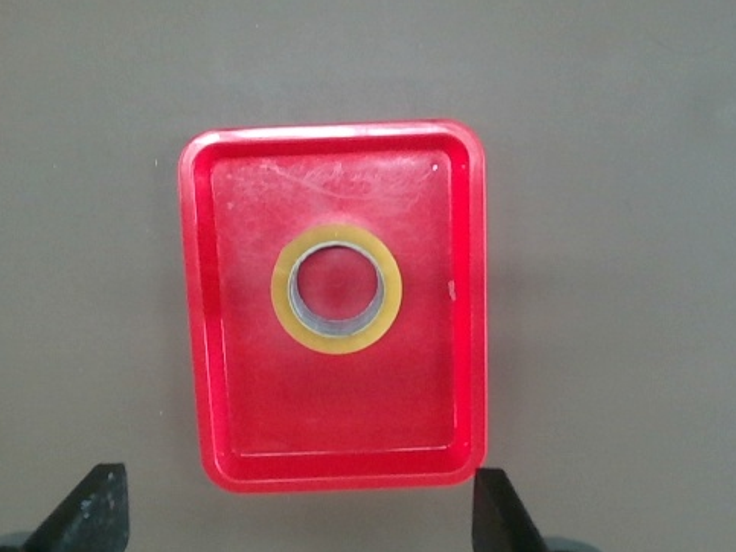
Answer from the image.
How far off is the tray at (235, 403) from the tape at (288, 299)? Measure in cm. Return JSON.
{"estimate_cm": 13.0}
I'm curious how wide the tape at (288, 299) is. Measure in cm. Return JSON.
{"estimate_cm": 11.3}
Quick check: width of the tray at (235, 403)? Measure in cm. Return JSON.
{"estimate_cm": 26.6}
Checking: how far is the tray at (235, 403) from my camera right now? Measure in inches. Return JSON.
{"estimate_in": 22.4}
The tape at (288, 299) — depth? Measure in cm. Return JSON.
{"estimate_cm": 51.4}
